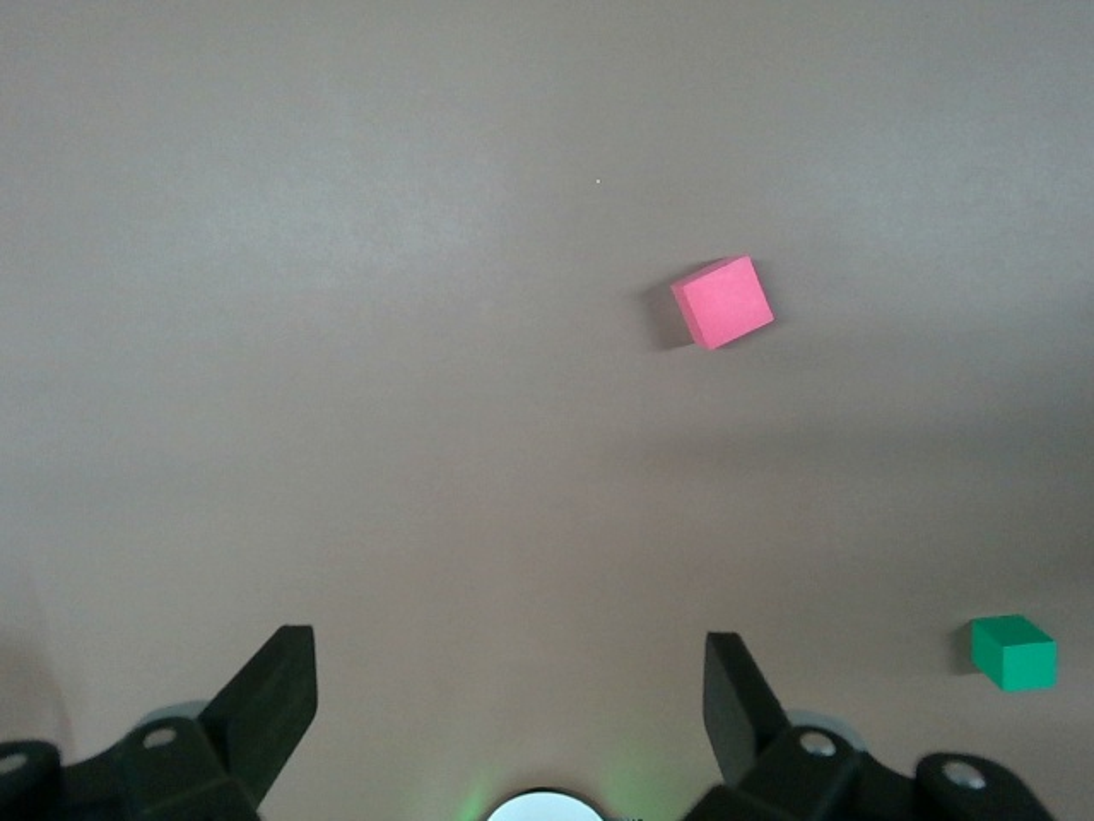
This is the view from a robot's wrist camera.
> Width of the pink cube at (723, 303) please. Use a full sentence.
The real width of the pink cube at (723, 303) is roughly 65 millimetres.
> How far away from the viewer does the pink cube at (723, 303) sit? Use a full sentence.
The camera is separated from the pink cube at (723, 303) by 549 millimetres.
> What distance is the green cube at (1012, 649) from the camera at? Use a full sentence.
From the lens, the green cube at (1012, 649) is about 625 millimetres away.
